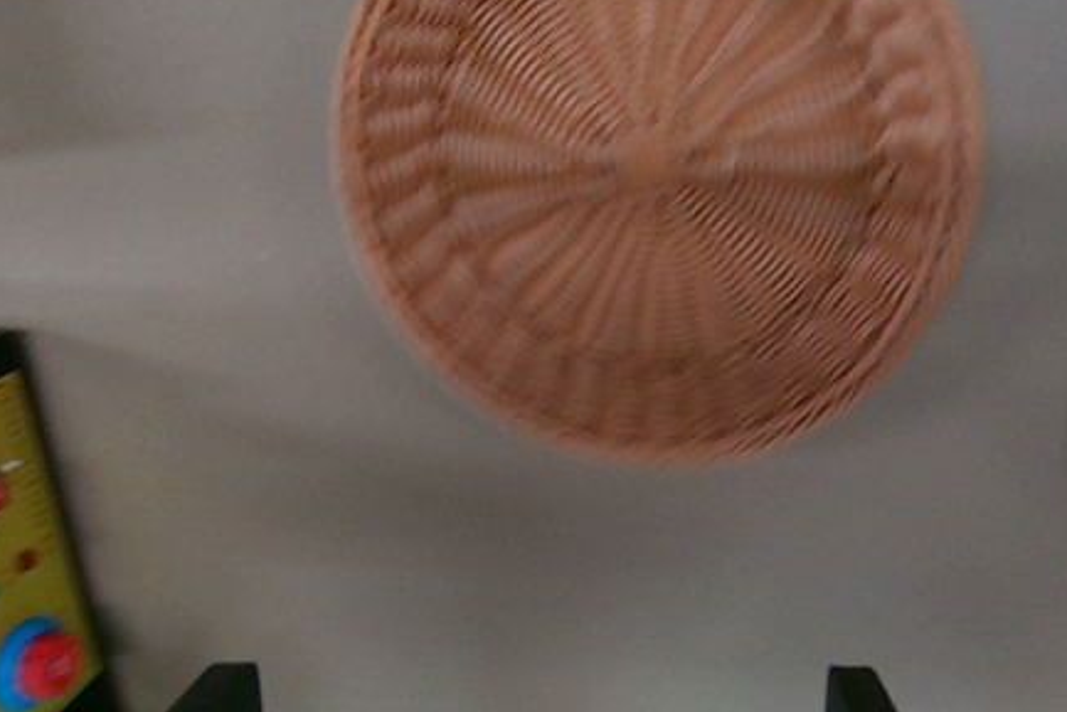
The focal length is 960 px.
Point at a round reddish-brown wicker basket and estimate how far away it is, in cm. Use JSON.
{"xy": [661, 119], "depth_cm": 46.2}
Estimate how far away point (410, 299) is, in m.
0.479
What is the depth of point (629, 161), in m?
0.473
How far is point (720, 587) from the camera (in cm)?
57.5
